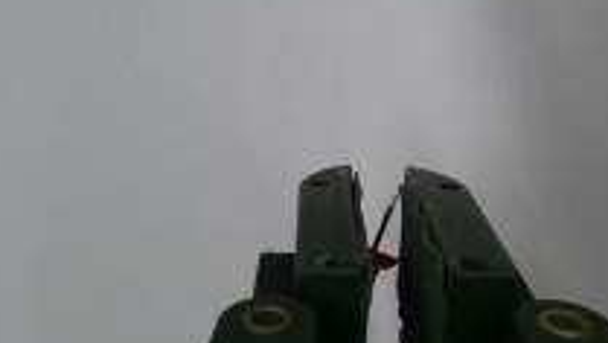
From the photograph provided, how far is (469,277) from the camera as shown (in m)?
0.073

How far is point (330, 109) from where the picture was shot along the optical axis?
151 millimetres

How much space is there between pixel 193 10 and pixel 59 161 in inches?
2.03

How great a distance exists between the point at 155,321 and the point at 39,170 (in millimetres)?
50

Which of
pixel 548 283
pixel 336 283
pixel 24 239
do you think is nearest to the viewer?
pixel 336 283

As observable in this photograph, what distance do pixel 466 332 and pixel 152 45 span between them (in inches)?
4.69

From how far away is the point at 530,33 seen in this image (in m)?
0.149

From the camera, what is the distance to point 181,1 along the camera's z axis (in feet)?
0.548

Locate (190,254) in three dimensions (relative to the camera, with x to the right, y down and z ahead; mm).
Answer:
(-26, 19, 145)

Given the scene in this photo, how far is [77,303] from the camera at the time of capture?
0.477 feet

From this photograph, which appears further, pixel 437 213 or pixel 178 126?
pixel 178 126

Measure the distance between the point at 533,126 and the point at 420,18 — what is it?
3.8 centimetres

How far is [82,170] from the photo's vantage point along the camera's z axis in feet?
0.511

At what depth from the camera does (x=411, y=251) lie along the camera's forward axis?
9.4 cm

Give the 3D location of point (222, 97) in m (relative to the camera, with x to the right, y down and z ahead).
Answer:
(-0.020, -0.018, 0.156)

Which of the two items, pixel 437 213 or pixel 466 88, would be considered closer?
pixel 437 213

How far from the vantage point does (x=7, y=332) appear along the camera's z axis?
14.6 cm

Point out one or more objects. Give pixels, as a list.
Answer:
- red pushpin (382, 257)
